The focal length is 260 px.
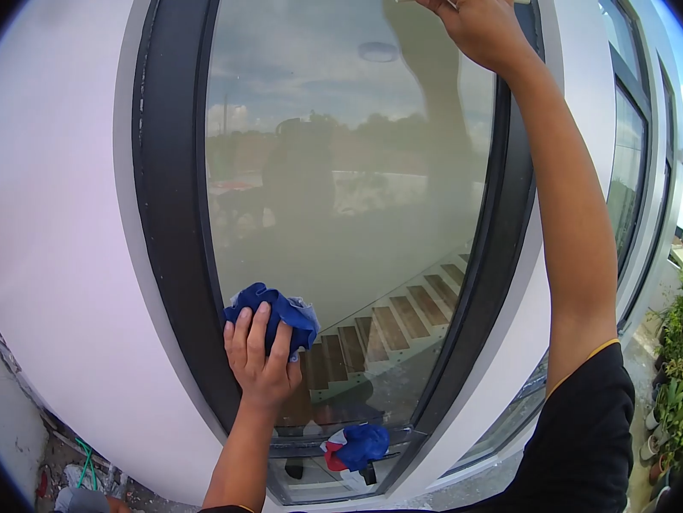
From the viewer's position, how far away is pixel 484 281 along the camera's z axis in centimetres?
32.9

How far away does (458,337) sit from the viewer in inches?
14.74

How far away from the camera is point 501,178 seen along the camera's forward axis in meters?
0.271

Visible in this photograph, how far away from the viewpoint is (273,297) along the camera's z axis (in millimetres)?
276

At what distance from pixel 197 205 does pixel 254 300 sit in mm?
127

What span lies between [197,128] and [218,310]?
0.206 m

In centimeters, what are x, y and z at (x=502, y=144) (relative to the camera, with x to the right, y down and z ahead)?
(19.6, -13.5, 25.6)

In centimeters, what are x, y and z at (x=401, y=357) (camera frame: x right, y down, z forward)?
(71.4, 121.5, 294.8)

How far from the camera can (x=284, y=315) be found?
0.277m

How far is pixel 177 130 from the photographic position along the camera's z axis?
0.632 feet

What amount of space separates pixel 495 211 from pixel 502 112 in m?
0.129

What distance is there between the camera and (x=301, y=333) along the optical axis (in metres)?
0.305

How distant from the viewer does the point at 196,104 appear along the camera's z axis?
190mm

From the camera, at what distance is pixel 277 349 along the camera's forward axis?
28.0 cm

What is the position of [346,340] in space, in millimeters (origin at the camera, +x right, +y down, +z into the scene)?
(67, 1155, 3493)

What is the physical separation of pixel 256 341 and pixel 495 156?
0.362 m
